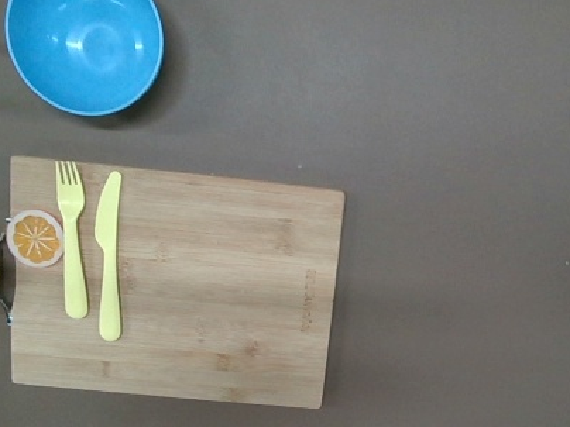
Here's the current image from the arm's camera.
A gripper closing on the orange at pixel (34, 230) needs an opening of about 0.054 m.
